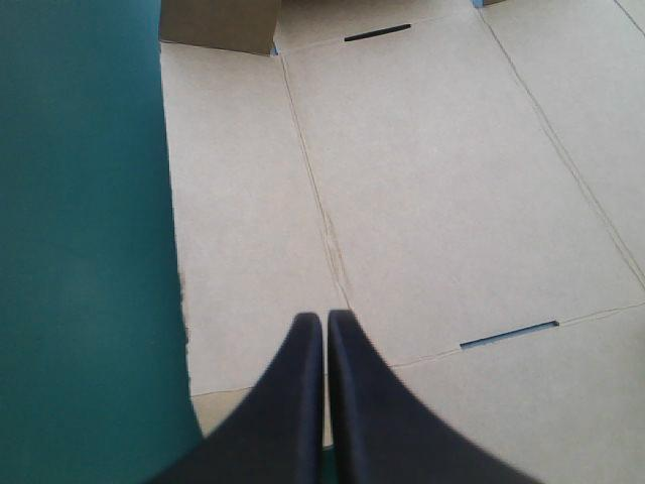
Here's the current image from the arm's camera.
**Question:** Which is farther away in this picture, the surface at (x=222, y=226) or the surface at (x=610, y=279)? Use a full sentence.
**Answer:** In terms of distance to the camera, between the surface at (x=222, y=226) and the surface at (x=610, y=279) the larger belongs to the surface at (x=222, y=226).

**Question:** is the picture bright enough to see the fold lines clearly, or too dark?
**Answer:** bright enough

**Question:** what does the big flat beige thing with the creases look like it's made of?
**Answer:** cardboard

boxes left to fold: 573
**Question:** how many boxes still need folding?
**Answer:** 573 boxes

**Question:** Which lies at a shorter distance from the camera: the surface at (x=76, y=373) or the surface at (x=203, y=78)? Use a full sentence.
**Answer:** In the depth comparison of the surface at (x=76, y=373) and the surface at (x=203, y=78), the closer one is the surface at (x=76, y=373).

**Question:** How far from the camera would you say the surface at (x=567, y=258) is? Answer in inches. Use a full sentence.
**Answer:** The camera sees the surface at (x=567, y=258) at a depth of 12.5 inches.

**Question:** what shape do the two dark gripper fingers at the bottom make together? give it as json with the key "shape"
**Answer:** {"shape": "triangle"}

**Question:** Give me the depth of the main panel @ (x=433, y=203). Answer in inches. Use a full sentence.
**Answer:** In camera coordinates, the main panel @ (x=433, y=203) has a depth of 13.7 inches.

